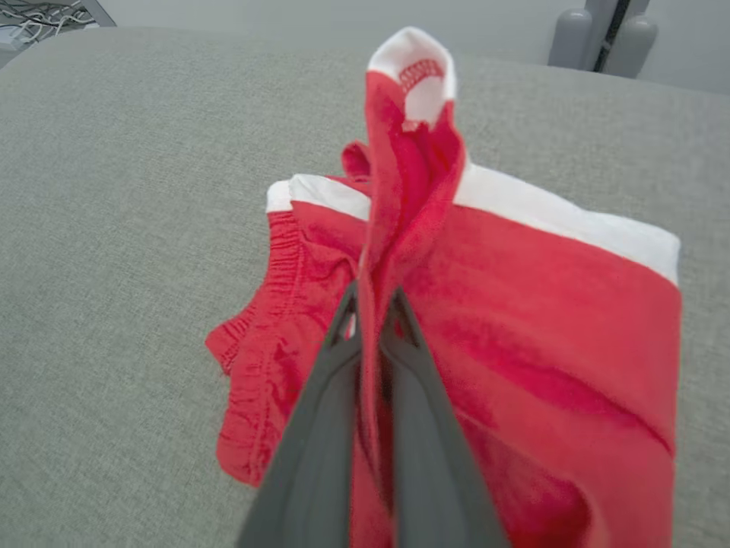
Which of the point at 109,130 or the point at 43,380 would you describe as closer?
the point at 43,380

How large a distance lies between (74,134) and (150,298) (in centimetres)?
19.2

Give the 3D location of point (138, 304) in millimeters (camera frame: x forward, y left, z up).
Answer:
(204, 123, -17)

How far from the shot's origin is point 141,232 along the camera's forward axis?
8.91 inches

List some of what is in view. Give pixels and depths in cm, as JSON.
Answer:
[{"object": "red fabric", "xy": [547, 320], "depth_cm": 12.7}]

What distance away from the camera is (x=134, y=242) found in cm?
22.4

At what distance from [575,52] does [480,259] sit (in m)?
0.463

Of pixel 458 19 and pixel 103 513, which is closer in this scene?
pixel 103 513

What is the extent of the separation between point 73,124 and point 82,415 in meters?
0.246

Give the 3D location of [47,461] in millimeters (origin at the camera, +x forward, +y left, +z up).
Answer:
(181, 156, -92)

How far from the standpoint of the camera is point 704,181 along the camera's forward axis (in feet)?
0.578

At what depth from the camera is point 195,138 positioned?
10.17 inches

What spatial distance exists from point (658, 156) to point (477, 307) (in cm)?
14.9

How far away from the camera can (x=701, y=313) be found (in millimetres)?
147

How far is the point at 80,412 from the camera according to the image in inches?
7.34

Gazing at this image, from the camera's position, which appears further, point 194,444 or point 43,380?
point 43,380

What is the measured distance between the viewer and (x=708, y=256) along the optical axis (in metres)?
0.158

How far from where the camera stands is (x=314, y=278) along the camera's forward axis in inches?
5.62
